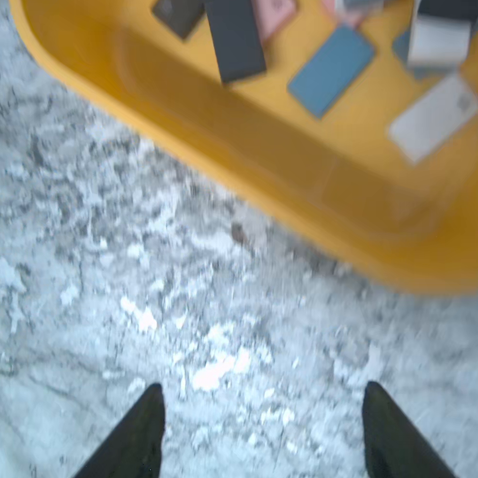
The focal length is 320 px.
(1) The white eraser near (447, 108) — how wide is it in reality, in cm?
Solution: 2.5 cm.
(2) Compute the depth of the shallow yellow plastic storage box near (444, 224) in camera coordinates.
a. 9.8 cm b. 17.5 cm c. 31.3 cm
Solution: b
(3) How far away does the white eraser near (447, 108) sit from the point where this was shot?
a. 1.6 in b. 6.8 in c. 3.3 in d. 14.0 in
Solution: b
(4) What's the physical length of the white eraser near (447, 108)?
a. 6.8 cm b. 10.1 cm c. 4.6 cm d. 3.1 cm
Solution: c
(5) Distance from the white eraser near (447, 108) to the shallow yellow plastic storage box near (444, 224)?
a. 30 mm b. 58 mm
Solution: b
